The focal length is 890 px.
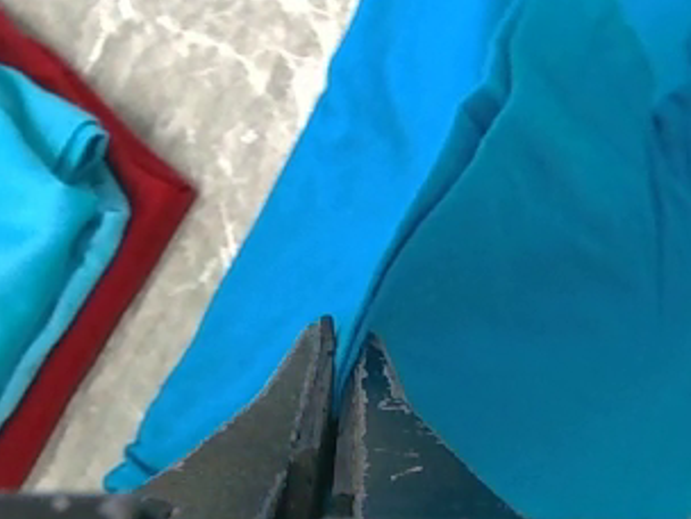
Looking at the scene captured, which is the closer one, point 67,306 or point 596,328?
point 596,328

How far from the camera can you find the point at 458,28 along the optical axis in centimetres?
36.3

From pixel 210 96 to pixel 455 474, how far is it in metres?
0.38

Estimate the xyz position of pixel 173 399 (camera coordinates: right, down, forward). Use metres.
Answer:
(-0.078, 0.064, 0.413)

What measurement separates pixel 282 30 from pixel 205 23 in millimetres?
49

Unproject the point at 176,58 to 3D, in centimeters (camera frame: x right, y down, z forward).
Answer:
(-8.6, -10.3, 45.6)

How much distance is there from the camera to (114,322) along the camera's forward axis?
0.45 m

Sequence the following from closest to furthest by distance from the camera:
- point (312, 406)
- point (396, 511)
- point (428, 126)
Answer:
point (396, 511), point (312, 406), point (428, 126)

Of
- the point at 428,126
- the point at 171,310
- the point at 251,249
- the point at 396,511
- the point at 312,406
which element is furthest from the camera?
the point at 171,310

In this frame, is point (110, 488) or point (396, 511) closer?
point (396, 511)

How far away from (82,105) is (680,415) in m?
0.32

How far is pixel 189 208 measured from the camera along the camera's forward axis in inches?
17.30

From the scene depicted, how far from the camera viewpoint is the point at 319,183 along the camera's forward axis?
39.4 cm

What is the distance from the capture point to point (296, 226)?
396 mm

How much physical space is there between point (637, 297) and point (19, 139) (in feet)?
0.91

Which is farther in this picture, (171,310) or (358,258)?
(171,310)

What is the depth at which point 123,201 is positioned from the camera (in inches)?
16.59

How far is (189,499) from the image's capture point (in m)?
0.08

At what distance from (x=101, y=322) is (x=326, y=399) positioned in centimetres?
35.3

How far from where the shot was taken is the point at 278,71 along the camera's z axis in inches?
16.57

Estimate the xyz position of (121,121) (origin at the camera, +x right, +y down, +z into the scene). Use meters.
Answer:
(-0.115, -0.071, 0.464)

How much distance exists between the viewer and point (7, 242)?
0.40 metres

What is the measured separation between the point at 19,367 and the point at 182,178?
0.388ft
